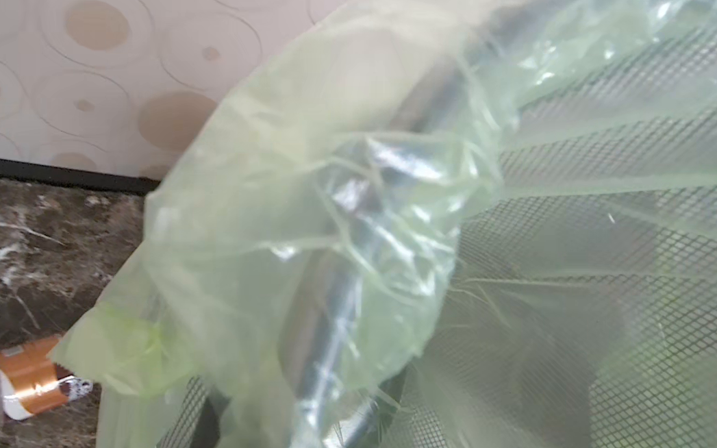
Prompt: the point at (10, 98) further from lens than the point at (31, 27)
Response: yes

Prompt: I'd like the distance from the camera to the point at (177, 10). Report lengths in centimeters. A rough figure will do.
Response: ~38 centimetres

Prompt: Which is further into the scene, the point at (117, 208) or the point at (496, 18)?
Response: the point at (117, 208)

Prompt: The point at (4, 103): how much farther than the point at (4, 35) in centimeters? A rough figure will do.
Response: ~6 centimetres

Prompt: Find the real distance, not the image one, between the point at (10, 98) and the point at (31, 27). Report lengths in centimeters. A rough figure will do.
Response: ~10 centimetres

